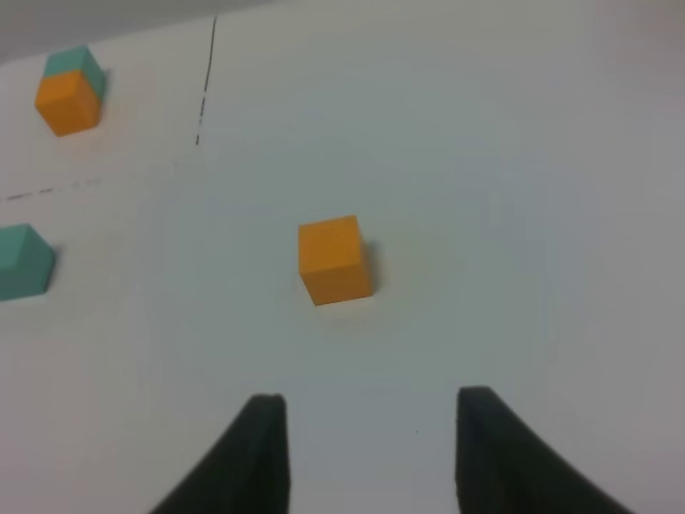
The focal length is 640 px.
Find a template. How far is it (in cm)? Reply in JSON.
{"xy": [71, 90], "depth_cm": 59.8}
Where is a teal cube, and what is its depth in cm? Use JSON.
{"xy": [21, 260], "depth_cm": 48.6}
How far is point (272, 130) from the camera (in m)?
0.56
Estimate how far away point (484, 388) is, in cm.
37.6
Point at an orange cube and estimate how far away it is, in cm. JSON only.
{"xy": [334, 260], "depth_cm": 40.9}
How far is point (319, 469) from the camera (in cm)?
37.0
